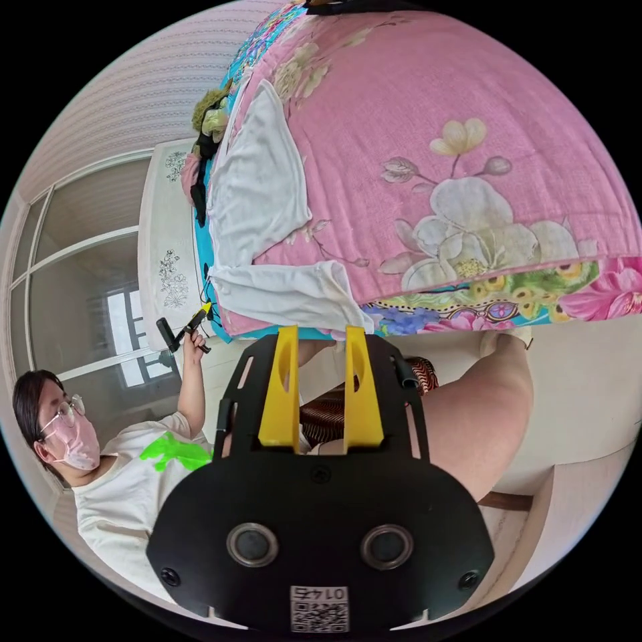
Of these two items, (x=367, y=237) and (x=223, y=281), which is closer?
(x=367, y=237)

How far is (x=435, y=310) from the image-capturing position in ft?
0.540

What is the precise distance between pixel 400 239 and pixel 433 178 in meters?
0.054

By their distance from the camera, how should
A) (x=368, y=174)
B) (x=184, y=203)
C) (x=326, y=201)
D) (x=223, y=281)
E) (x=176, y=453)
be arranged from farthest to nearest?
(x=184, y=203)
(x=223, y=281)
(x=176, y=453)
(x=326, y=201)
(x=368, y=174)

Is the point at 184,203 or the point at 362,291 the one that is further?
the point at 184,203

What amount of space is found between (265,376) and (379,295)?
136 mm

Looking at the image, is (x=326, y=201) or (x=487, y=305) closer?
(x=487, y=305)

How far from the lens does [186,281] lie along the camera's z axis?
104.6 centimetres

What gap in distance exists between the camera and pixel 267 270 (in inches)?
12.20

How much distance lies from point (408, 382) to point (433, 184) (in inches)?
5.15

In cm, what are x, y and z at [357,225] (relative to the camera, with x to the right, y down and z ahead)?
(3.5, -9.5, 15.7)

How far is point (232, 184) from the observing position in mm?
376

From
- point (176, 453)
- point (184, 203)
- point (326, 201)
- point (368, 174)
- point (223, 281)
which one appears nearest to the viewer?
point (368, 174)

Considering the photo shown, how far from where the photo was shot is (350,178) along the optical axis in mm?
142

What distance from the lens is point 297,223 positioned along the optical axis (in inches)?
8.38

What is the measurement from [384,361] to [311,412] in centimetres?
53.0

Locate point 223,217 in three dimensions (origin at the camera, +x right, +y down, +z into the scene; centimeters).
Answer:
(-28.8, -33.2, 46.9)

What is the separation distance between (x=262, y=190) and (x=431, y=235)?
0.291m

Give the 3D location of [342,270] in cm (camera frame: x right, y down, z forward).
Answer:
(2.5, -6.0, 19.0)

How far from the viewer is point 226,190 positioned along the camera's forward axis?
0.419 metres

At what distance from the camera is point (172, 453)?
280 mm

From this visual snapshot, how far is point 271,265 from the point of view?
11.74 inches

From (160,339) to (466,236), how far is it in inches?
55.97
